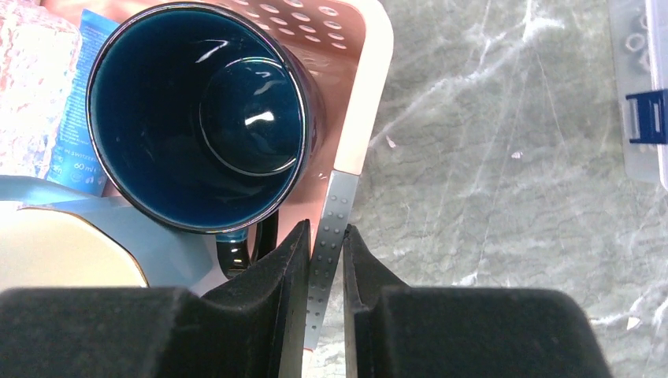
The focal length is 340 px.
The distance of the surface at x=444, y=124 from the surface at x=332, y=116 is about 6.9 centimeters.
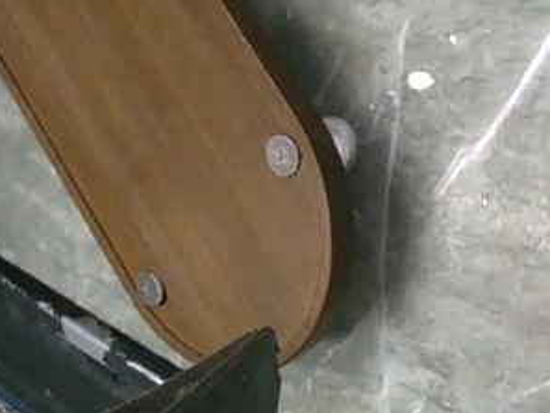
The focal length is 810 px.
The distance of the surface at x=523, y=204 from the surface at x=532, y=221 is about 0.5 centimeters.
